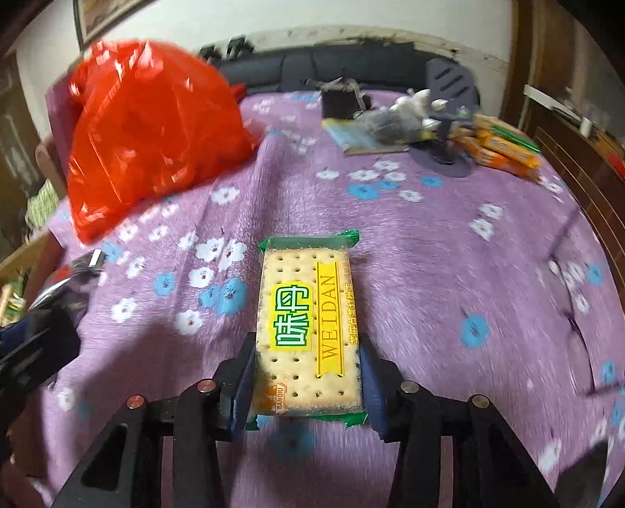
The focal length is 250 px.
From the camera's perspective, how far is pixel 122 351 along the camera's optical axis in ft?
0.420

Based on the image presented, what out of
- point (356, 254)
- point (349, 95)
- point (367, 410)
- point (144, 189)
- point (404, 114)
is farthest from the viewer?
point (349, 95)

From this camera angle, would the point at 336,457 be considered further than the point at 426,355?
No

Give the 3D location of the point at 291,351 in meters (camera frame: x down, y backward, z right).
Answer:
(0.042, -0.101, -0.009)

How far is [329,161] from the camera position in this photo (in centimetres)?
25.0

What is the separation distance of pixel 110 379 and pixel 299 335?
145 millimetres

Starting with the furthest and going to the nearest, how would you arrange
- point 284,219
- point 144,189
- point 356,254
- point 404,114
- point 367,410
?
point 404,114, point 144,189, point 284,219, point 356,254, point 367,410

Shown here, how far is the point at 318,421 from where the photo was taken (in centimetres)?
10.3

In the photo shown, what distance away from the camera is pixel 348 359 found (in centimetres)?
9.8

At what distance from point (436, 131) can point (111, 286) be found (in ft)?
1.262

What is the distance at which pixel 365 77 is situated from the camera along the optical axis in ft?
3.257

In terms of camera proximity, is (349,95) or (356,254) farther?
(349,95)

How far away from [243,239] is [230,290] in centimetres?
3.9

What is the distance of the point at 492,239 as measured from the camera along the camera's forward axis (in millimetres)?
167

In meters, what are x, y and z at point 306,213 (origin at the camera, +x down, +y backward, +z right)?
(-0.032, -0.195, -0.004)

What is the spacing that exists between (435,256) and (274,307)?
11.7 cm

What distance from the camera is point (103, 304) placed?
15.2 centimetres

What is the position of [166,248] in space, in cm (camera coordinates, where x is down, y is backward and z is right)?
(-0.6, -18.4, -12.3)

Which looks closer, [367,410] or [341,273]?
[367,410]

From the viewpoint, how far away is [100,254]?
188 millimetres

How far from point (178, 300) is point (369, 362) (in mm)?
131

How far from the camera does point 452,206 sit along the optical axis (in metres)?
0.194
